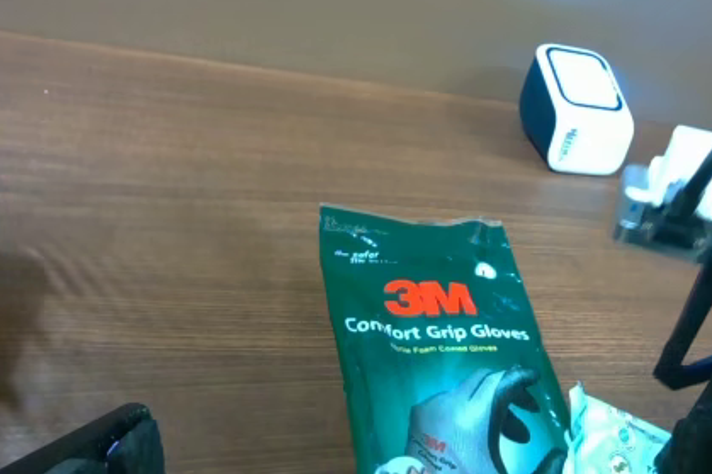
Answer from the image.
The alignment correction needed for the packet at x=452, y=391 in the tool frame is 1.4 cm to the right and 12.5 cm down.
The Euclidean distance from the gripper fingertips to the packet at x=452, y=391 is 19.6 cm.
